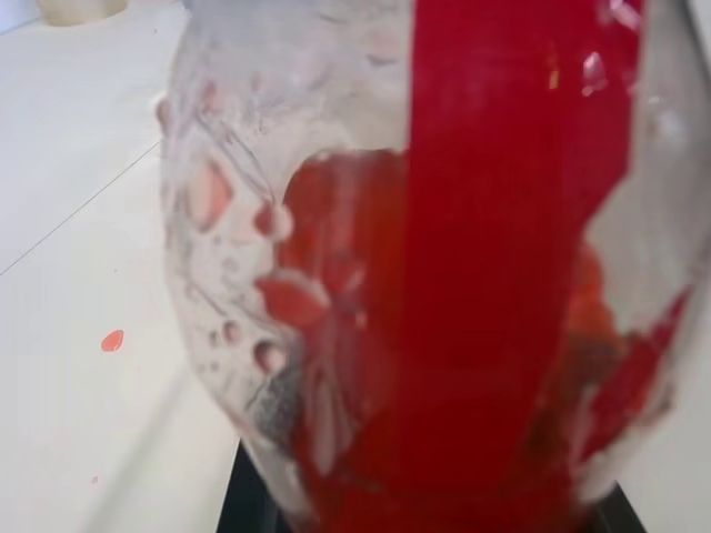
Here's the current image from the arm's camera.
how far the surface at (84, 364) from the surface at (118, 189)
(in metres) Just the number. 0.139
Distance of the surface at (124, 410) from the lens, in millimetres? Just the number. 169
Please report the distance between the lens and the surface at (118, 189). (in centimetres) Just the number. 28.3
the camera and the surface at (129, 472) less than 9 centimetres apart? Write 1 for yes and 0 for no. 0
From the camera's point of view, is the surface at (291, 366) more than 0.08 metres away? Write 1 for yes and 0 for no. 1
